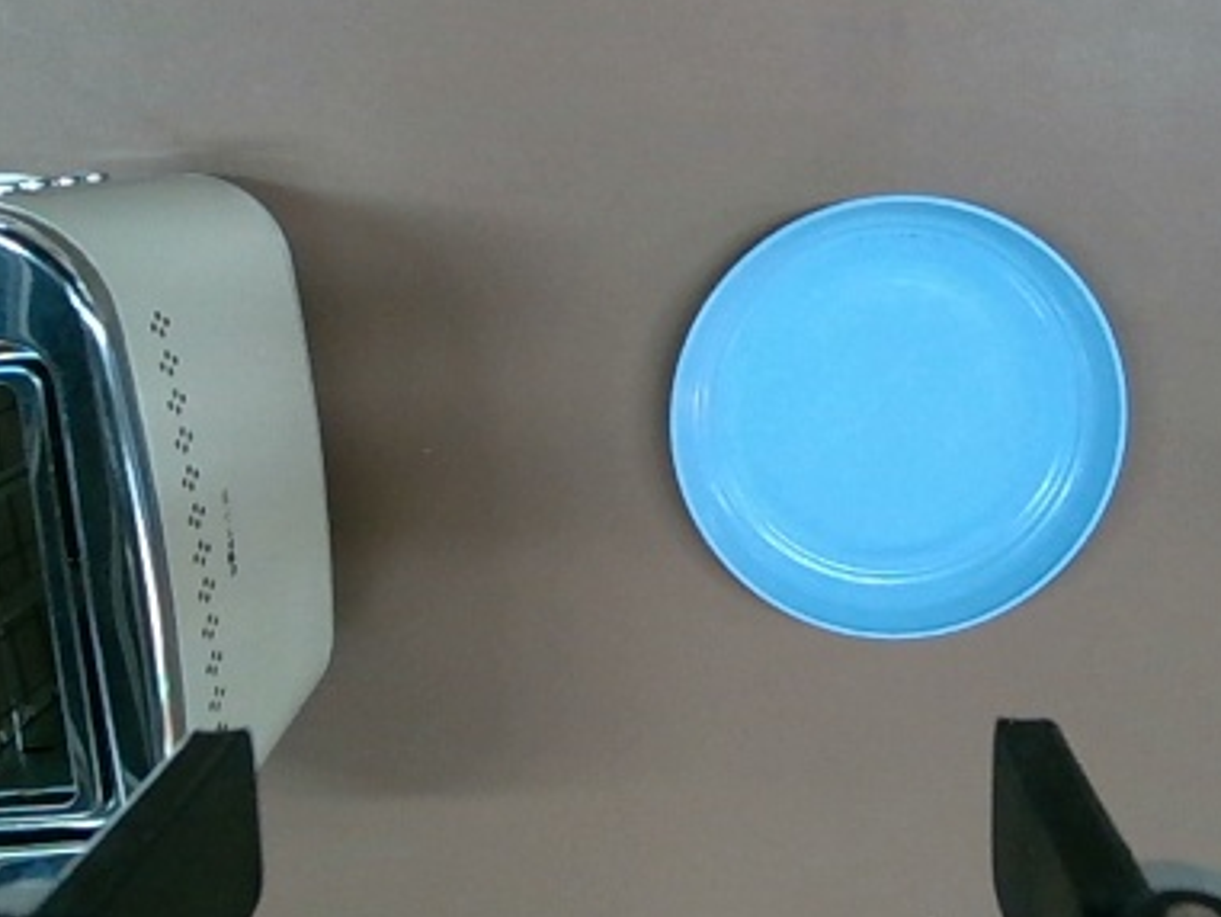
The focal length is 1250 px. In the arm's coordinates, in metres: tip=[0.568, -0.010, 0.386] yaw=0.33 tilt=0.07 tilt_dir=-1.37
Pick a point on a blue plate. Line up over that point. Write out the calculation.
Blue plate: pixel (898, 383)
Going straight down, the gripper lands at: (698, 276)
Offset right in the image ≈ 0.089 m
Offset up in the image ≈ -0.048 m
Image right, in the arm's axes = (cos(yaw), sin(yaw)) = (cos(0.33), sin(0.33)) = (0.946, 0.324)
Image up, in the arm's axes = (-sin(yaw), cos(yaw)) = (-0.324, 0.946)
Move = offset right × image right + offset up × image up = 0.089 × (0.946, 0.324) + (-0.048) × (-0.324, 0.946) = (0.100, -0.017) m
Goal = tip + move = (0.568, -0.010) + (0.100, -0.017) = (0.668, -0.027) m
Length of the move = √(0.100² + (-0.017)²) = 0.101 m
Lined up already (within 0.02 m)? 0.101 ≥ 0.02, so no
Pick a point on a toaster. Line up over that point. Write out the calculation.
Toaster: pixel (65, 360)
Going straight down, the gripper lands at: (698, 276)
Offset right in the image ≈ -0.188 m
Offset up in the image ≈ 0.006 m (measured parallel to the ground, though from here the point appears below the landing spot)
Image right, in the arm's axes = (cos(yaw), sin(yaw)) = (cos(0.33), sin(0.33)) = (0.946, 0.324)
Image up, in the arm's axes = (-sin(yaw), cos(yaw)) = (-0.324, 0.946)
Move = offset right × image right + offset up × image up = -0.188 × (0.946, 0.324) + 0.006 × (-0.324, 0.946) = (-0.180, -0.055) m
Goal = tip + move = (0.568, -0.010) + (-0.180, -0.055) = (0.388, -0.065) m
Length of the move = √((-0.180)² + (-0.055)²) = 0.188 m
Lined up already (within 0.02 m)? 0.188 ≥ 0.02, so no
